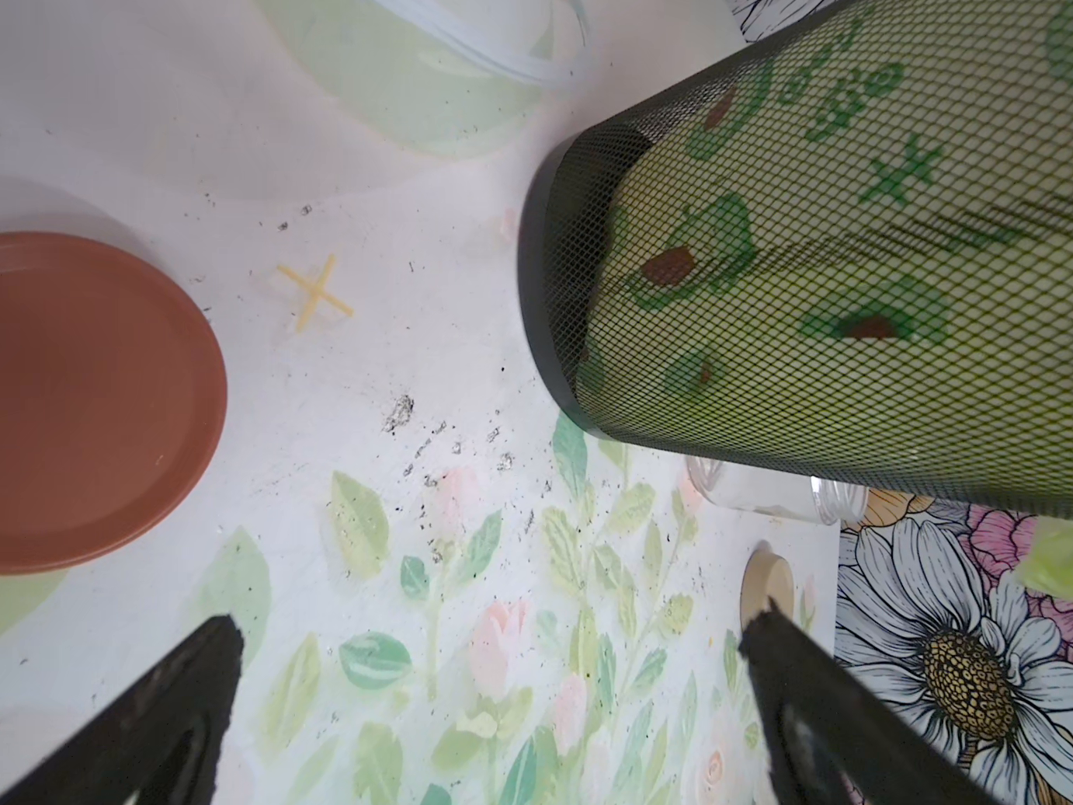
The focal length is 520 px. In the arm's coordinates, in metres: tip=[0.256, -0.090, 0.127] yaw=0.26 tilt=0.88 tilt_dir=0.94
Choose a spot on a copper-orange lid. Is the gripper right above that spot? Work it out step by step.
Copper-orange lid: pixel (17, 394)
Spot straight below the gripper: (263, 515)
Gap right in the image ~ -0.064 m
Gap up in the image ~ 0.042 m
Image right, in the arm's axes = (cos(yaw), sin(yaw)) = (cos(0.26), sin(0.26)) = (0.966, 0.257)
Image up, in the arm's axes = (-sin(yaw), cos(yaw)) = (-0.257, 0.966)
Move = gap right * image right + gap up * image up = -0.064 * (0.966, 0.257) + 0.042 * (-0.257, 0.966) = (-0.073, 0.024) m
New position = tip + move = (0.256, -0.090) + (-0.073, 0.024) = (0.183, -0.066) m
Length of the move = sqrt((-0.073)**2 + 0.024**2) = 0.077 m
Lined up (within 0.02 m)? 0.077 >= 0.02, so no
